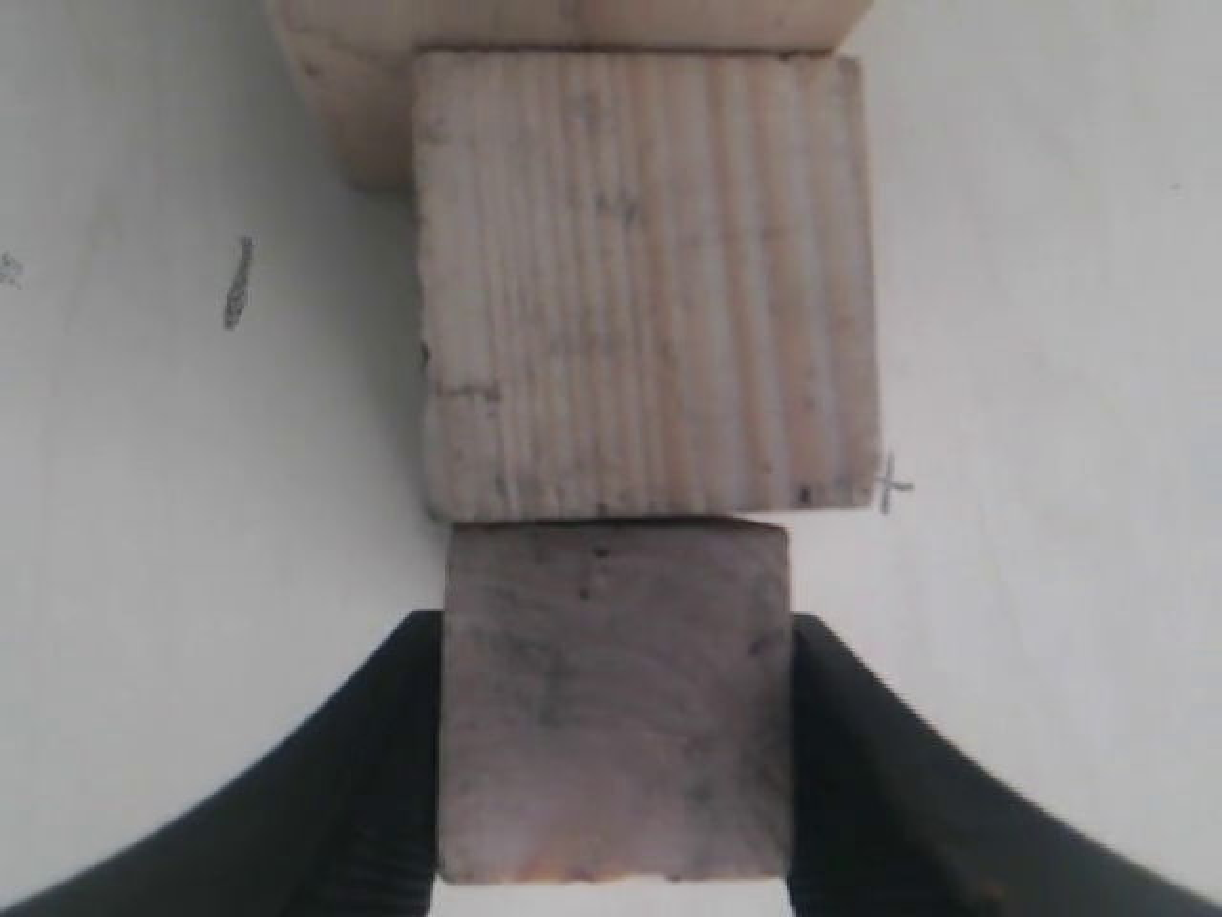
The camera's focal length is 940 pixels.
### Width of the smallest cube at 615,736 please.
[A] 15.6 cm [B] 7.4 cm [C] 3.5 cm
[C] 3.5 cm

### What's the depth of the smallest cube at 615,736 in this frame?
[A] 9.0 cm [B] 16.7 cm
[A] 9.0 cm

